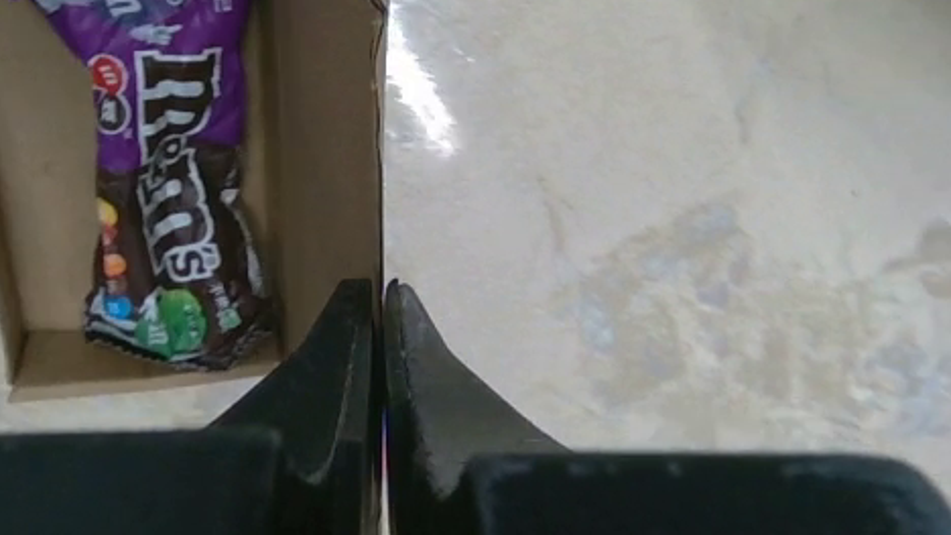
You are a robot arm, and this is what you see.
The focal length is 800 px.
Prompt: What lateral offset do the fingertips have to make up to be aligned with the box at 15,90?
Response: left by 10.3 centimetres

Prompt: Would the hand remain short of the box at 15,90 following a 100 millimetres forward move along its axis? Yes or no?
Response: no

